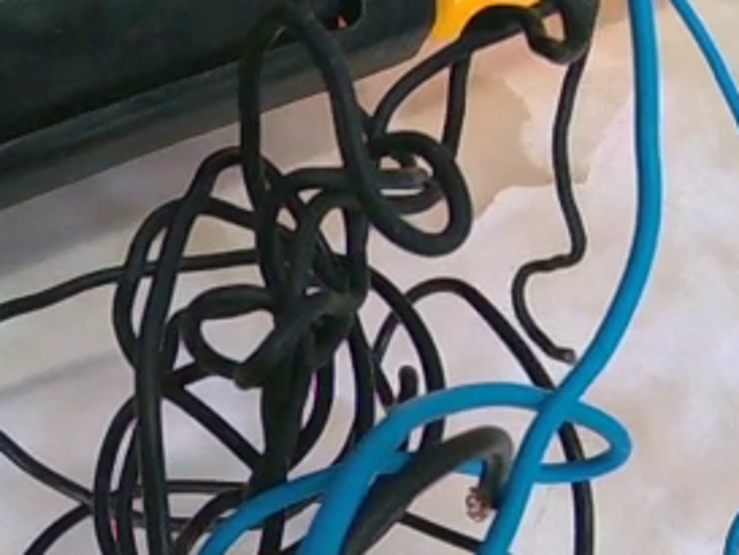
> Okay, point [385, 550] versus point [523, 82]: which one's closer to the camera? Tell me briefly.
Comparing point [385, 550] with point [523, 82], the nearer to the camera is point [385, 550].
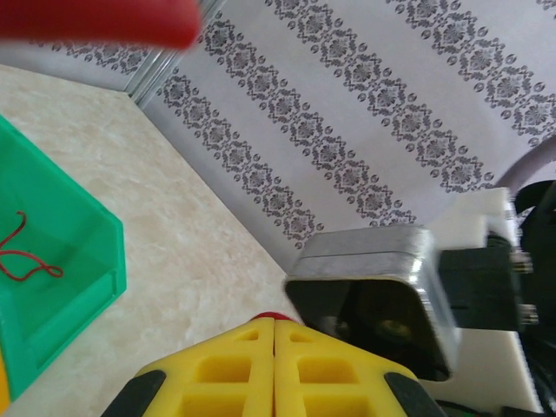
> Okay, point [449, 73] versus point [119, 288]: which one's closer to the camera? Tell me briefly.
Comparing point [449, 73] with point [119, 288], the nearer to the camera is point [119, 288].
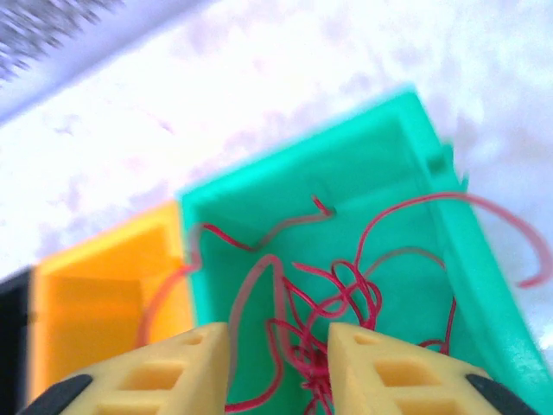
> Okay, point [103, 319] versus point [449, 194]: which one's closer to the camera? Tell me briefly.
Comparing point [103, 319] with point [449, 194], the nearer to the camera is point [449, 194].
